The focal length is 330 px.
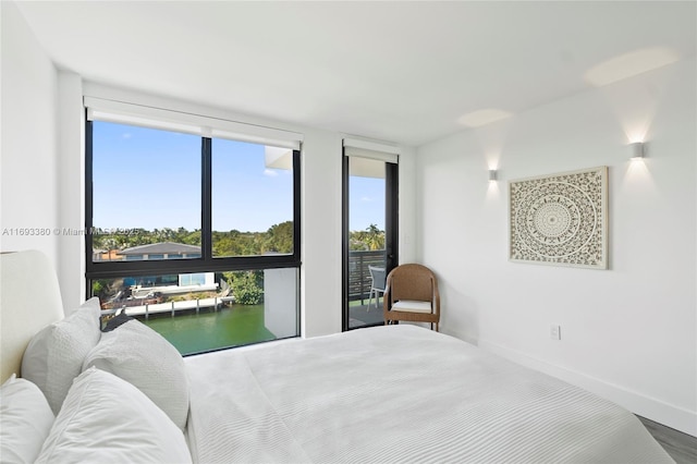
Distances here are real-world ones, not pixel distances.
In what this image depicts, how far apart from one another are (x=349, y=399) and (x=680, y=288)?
8.12ft

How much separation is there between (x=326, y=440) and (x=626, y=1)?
2.47m

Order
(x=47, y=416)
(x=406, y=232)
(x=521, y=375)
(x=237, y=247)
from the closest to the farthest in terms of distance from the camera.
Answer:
(x=47, y=416)
(x=521, y=375)
(x=237, y=247)
(x=406, y=232)

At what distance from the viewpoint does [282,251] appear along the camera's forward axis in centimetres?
368

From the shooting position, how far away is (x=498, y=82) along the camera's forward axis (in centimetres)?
259

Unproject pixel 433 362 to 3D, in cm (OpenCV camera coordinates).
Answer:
(46, 70, 179)

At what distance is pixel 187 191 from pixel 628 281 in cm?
380

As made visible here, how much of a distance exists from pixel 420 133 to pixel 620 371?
292cm

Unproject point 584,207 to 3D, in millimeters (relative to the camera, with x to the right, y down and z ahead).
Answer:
(1978, -206, 2779)

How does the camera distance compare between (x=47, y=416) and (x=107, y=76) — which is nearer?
(x=47, y=416)

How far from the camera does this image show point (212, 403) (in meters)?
1.33

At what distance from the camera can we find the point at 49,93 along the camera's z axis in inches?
88.8

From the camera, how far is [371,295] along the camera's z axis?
14.2ft

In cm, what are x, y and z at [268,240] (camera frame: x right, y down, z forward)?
(-87, 9, 359)

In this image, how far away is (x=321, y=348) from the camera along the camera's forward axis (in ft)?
6.61

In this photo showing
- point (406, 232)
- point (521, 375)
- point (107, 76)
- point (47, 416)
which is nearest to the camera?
point (47, 416)

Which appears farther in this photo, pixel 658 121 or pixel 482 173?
pixel 482 173

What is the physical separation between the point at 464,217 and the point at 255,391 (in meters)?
3.08

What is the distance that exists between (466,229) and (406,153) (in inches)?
52.5

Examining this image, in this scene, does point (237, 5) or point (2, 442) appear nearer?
point (2, 442)

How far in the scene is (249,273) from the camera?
3.52 metres

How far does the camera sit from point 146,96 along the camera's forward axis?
282 centimetres

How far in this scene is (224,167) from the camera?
3.36 meters
